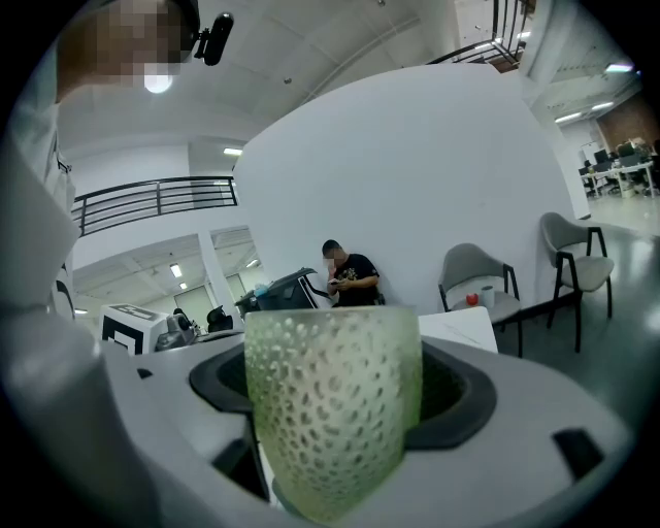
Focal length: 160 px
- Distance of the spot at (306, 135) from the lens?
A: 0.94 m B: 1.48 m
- B
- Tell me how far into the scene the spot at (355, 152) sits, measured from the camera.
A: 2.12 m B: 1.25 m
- B
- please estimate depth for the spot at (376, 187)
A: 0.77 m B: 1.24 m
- B
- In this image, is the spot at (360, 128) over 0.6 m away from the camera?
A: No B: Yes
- B
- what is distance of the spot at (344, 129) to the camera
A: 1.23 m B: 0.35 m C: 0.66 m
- A
